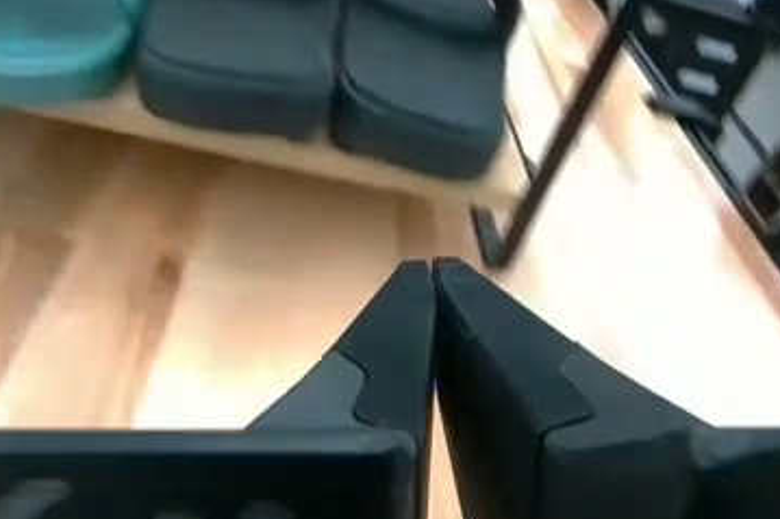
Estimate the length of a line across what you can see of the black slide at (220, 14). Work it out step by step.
Real size ≈ 7.7 cm
Endpoints: (153, 3), (336, 34)
Size in the image = √((336 - 153)² + (34 - 3)²) = 186 px
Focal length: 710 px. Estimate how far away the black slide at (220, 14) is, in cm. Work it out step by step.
Depth = focal length × real size / size in the image = 710 × 7.7 / 186 = 29.4 cm
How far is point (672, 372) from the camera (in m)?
0.31
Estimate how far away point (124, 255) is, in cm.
27.6
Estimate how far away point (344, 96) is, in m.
0.28
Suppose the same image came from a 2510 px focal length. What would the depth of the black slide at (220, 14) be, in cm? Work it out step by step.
Depth = focal length × real size / size in the image = 2510 × 7.7 / 186 = 103.9 cm
